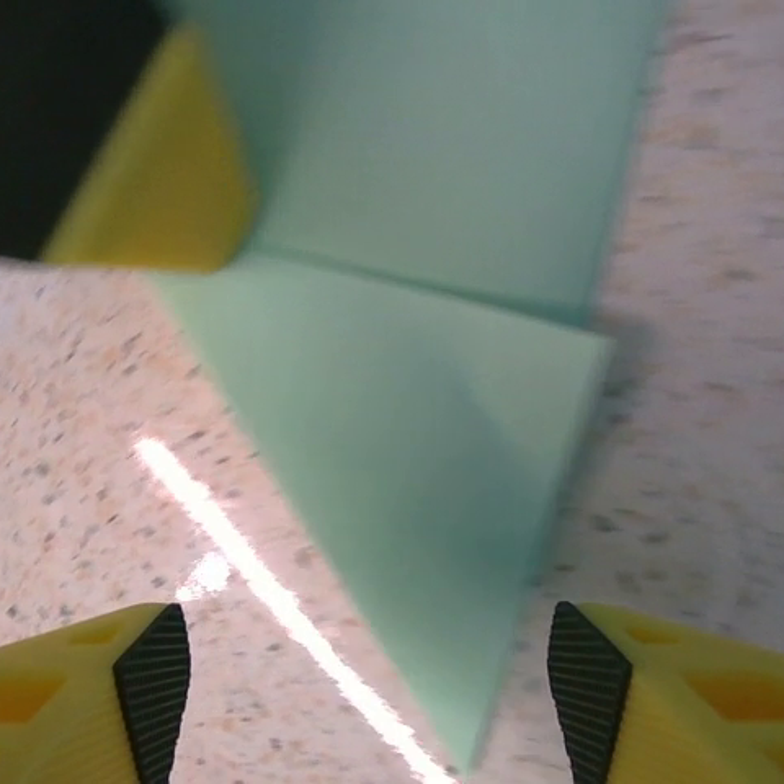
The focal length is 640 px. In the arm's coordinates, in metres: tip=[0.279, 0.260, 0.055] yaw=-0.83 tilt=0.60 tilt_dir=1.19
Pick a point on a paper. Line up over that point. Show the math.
Paper: at (407, 441)
Spot straight below the gripper: (430, 574)
Gap right in the image ≈ -0.005 m
Gap up in the image ≈ 0.029 m
Image right, in the arm's axes = (cos(yaw), sin(yaw)) = (cos(-0.83), sin(-0.83)) = (0.675, -0.738)
Image up, in the arm's axes = (-sin(yaw), cos(yaw)) = (0.738, 0.675)
Move = gap right * image right + gap up * image up = -0.005 * (0.675, -0.738) + 0.029 * (0.738, 0.675) = (0.018, 0.023) m
New position = tip + move = (0.279, 0.260) + (0.018, 0.023) = (0.297, 0.283) m
Distance to move = sqrt(0.018^2 + 0.023^2) = 0.029 m
Lined up before moving (within 0.02 m)? 0.029 >= 0.02, so no
